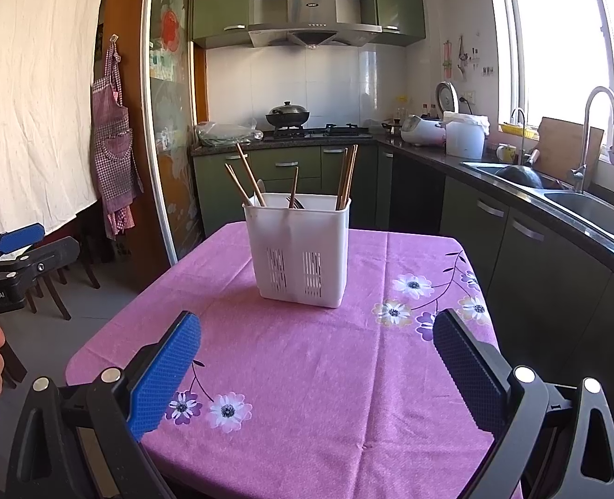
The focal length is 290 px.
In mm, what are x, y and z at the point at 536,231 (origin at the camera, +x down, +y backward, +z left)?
(-40, -582, -610)

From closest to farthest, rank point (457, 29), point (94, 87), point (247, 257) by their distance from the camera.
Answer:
point (247, 257), point (94, 87), point (457, 29)

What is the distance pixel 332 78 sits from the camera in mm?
2087

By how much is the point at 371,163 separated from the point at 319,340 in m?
1.74

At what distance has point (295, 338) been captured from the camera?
0.38 m

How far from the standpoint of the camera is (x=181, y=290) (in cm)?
48.1

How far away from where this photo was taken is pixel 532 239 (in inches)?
23.71

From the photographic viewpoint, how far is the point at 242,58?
193.6 cm

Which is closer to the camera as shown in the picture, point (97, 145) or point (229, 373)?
point (229, 373)

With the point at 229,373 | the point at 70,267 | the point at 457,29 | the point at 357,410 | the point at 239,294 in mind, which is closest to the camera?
the point at 357,410

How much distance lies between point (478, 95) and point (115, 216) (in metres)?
2.21

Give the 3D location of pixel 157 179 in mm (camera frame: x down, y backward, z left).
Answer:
(-341, -1268, 749)

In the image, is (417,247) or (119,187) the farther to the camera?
(119,187)

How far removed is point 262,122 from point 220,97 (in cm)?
42.5

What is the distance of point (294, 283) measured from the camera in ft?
1.39

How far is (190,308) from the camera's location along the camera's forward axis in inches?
17.16

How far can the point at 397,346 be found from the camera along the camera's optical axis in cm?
34.8

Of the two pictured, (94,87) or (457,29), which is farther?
(457,29)

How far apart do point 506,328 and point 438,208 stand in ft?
2.00

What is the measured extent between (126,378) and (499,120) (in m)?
1.81

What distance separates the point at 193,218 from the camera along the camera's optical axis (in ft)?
6.14

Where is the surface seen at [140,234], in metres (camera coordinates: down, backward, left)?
(-0.077, -1.423, 0.938)

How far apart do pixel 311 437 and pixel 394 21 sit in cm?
236.7
